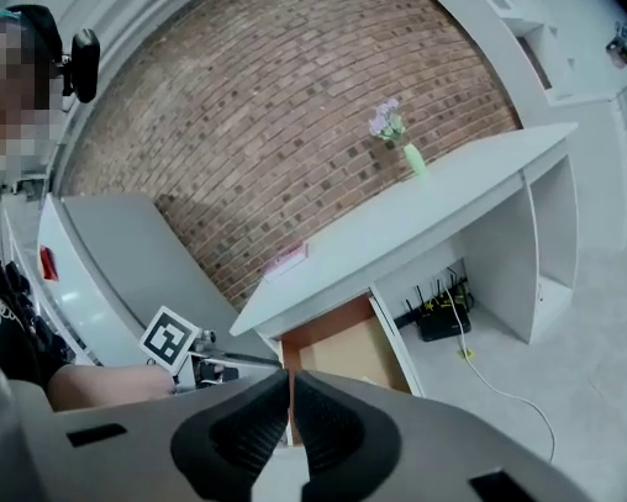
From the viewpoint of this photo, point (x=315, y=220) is 97 cm away.
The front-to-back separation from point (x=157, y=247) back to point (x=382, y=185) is 21 cm.
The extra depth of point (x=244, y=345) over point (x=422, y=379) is 19 cm.
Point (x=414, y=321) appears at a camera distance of 102 cm.
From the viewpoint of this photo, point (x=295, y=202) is 95 cm away.
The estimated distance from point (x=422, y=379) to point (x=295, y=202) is 106 cm.
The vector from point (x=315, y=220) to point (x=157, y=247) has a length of 81 cm.
